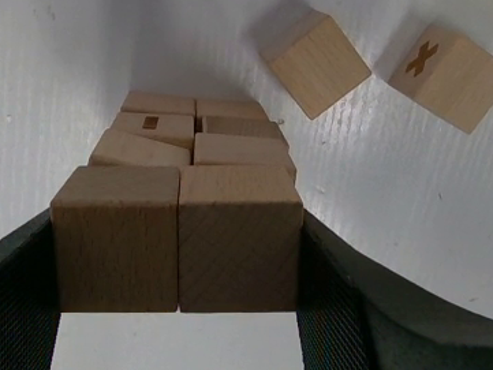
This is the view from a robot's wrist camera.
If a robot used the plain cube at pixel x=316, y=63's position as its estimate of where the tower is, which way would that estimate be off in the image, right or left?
right
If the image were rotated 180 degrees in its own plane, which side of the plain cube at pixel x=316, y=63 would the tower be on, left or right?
right
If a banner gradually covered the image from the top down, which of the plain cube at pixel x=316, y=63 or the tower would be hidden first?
the plain cube
